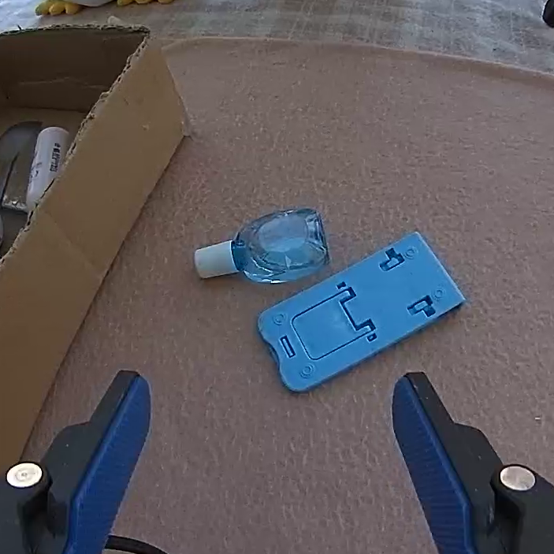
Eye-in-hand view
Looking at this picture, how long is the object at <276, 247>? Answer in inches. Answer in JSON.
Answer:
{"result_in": 2.2}
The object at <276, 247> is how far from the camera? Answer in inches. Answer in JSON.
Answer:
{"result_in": 7.9}
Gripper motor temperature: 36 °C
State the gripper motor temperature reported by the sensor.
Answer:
36 °C
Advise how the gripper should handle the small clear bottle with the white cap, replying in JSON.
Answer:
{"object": "small clear bottle with white cap", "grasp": "close the jaws across the sides of the bottle's body", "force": "gentle", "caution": "avoid pulling on the cap and keep the smooth bottle from slipping"}
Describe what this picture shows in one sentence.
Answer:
Two blue-padded gripper jaws are over a brownish-pink fabric surface holding a small transparent bluish bottle with a white cap and a flat blue plastic stand, with an open cardboard box to the left.
